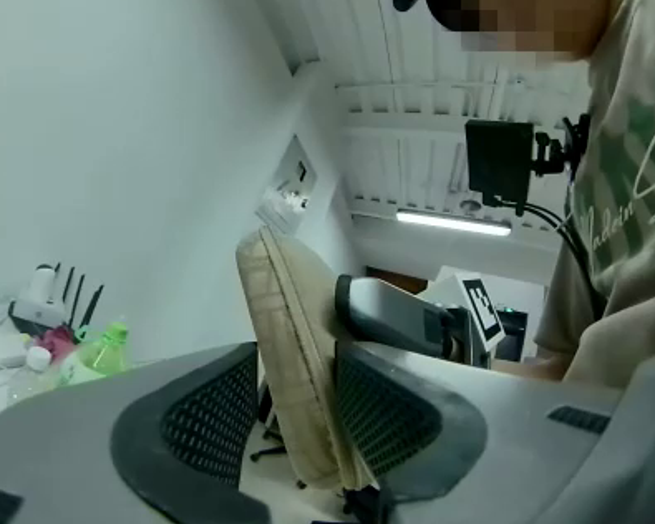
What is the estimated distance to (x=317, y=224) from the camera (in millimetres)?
1985

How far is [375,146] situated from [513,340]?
4.280m

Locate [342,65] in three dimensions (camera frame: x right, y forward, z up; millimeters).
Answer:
(150, 1542, 1461)

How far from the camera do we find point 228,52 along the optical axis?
3.235 feet

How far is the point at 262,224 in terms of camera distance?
136.2cm

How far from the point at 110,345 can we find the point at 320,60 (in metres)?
2.094

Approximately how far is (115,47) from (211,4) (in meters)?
0.608

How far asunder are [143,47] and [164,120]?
12.97 inches

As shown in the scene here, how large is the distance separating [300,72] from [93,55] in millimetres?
1442

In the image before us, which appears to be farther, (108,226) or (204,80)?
(204,80)

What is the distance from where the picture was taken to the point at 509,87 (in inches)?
50.59

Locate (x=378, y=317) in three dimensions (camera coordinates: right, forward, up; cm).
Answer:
(2.5, 12.3, -2.7)

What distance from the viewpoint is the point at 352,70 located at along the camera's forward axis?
5.141 ft

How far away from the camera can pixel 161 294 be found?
1042 mm

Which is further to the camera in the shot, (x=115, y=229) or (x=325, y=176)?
(x=325, y=176)

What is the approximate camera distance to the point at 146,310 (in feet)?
3.224

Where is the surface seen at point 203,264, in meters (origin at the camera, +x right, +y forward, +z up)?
(-0.628, 1.184, -0.025)

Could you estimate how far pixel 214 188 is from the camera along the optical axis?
1.193m

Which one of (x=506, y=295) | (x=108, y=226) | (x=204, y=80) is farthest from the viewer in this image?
(x=506, y=295)

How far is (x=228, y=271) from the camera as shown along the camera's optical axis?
1.211 metres

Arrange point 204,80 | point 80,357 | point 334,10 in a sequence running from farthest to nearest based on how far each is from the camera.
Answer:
point 334,10 > point 204,80 > point 80,357

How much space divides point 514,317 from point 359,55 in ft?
15.285

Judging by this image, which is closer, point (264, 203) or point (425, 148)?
point (264, 203)
